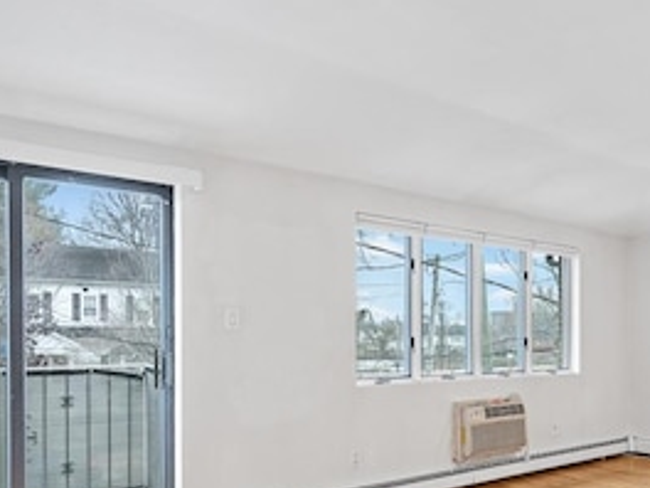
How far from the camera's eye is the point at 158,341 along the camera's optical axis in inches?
157

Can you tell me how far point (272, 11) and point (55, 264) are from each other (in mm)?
2047

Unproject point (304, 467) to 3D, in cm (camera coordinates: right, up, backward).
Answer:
(-12, -149, -410)

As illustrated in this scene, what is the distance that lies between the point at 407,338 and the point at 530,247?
5.12ft

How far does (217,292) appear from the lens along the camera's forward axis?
3974 mm

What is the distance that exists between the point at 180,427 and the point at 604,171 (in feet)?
10.4

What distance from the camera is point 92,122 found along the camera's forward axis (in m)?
3.64

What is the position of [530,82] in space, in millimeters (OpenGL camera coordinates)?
(943, 713, -2837)

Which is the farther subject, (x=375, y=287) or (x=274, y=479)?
(x=375, y=287)

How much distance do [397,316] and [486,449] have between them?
133 cm

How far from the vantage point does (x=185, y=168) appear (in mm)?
3946

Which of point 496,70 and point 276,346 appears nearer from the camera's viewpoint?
point 496,70

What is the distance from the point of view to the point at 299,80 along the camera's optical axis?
2.99 m

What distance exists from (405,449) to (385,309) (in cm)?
108

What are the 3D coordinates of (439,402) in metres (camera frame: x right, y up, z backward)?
(0.91, -1.26, -4.76)

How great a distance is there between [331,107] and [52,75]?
1176 millimetres

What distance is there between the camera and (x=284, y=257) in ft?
13.9

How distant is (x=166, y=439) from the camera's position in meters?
3.83

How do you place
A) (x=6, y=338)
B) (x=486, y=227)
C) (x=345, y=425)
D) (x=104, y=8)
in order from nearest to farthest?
(x=104, y=8) < (x=6, y=338) < (x=345, y=425) < (x=486, y=227)

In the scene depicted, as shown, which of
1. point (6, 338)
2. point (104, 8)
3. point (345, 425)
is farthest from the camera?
point (345, 425)

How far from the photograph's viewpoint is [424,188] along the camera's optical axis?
468 cm

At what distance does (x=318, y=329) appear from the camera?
431 cm

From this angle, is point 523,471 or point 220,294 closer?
point 220,294
